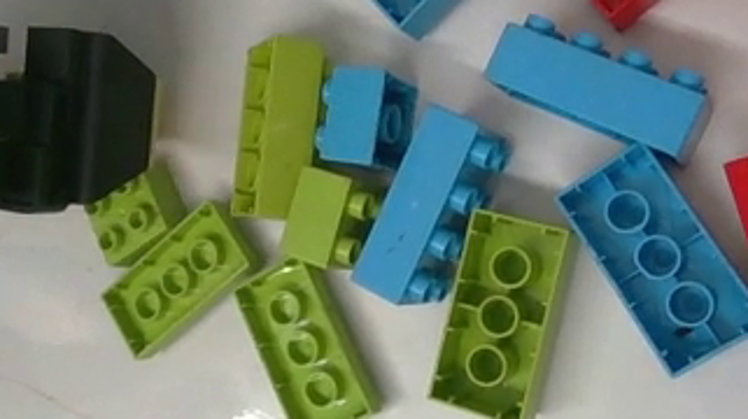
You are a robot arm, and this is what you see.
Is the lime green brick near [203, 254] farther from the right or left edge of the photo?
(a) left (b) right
b
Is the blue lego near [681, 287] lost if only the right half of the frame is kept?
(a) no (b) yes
a
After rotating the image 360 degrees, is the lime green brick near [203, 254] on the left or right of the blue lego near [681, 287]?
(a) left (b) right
a
